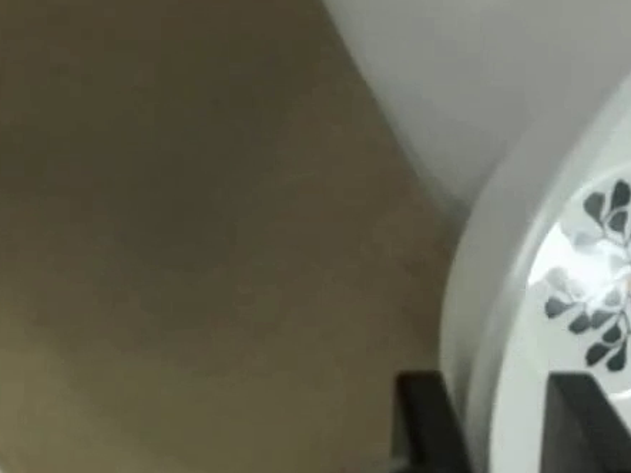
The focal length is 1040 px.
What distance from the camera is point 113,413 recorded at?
208mm

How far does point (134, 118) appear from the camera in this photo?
0.634 feet

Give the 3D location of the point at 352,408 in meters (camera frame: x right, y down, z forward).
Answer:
(0.008, 0.036, 0.218)

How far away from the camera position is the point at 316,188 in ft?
0.67

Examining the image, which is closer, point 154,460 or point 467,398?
point 467,398

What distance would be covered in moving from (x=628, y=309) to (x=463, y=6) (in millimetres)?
68

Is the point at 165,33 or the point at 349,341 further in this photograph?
the point at 349,341

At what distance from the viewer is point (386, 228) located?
0.21 m

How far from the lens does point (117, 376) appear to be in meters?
0.21

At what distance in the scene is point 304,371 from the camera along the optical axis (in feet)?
0.70

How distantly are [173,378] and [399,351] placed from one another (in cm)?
4.7

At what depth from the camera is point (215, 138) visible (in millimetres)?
197

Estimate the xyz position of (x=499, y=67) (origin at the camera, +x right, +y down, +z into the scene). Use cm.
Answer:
(3.6, -3.2, 20.7)

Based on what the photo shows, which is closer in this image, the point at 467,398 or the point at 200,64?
the point at 467,398

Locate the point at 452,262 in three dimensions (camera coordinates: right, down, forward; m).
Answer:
(0.028, 0.006, 0.213)

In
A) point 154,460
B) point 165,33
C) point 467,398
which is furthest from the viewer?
point 154,460

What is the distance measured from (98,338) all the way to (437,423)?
0.08 metres

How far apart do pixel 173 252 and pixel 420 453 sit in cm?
8.0

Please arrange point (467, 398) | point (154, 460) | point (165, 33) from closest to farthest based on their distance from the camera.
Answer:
point (467, 398)
point (165, 33)
point (154, 460)

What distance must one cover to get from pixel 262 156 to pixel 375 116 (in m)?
0.02

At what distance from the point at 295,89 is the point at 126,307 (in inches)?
2.09

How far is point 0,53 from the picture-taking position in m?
0.19

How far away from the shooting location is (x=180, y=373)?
0.21 meters
